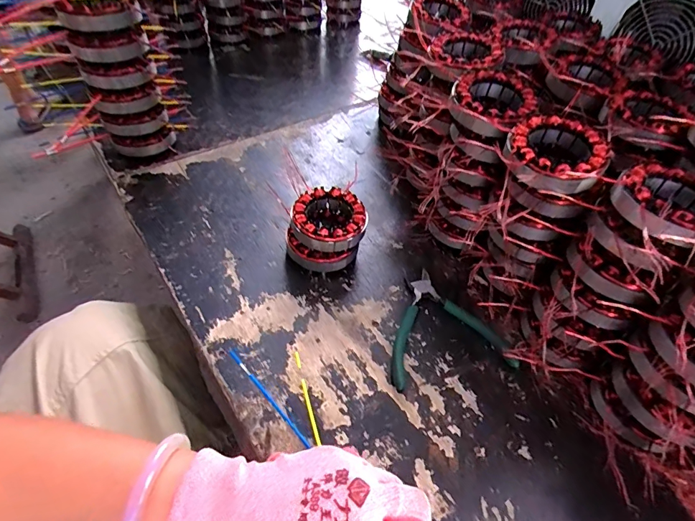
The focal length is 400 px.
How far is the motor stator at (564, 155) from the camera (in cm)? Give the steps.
Edges: (502, 155), (611, 155)
Actual size across the view ≈ 10.0 cm
Size in pixels = 611 − 502 = 109 px
Depth = focal length × actual size / size in pixels = 400 × 10.0 / 109 = 36.7 cm
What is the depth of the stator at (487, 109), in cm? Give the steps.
Edges: (448, 104), (537, 104)
Actual size across the view ≈ 9.3 cm
Size in pixels = 537 − 448 = 89 px
Depth = focal length × actual size / size in pixels = 400 × 9.3 / 89 = 41.8 cm
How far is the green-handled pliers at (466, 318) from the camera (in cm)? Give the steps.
Edges: (422, 271), (507, 347)
Actual size across the view ≈ 12.7 cm
Size in pixels = √((507 − 422)² + (347 − 271)²) = 114 px
Depth = focal length × actual size / size in pixels = 400 × 12.7 / 114 = 44.6 cm
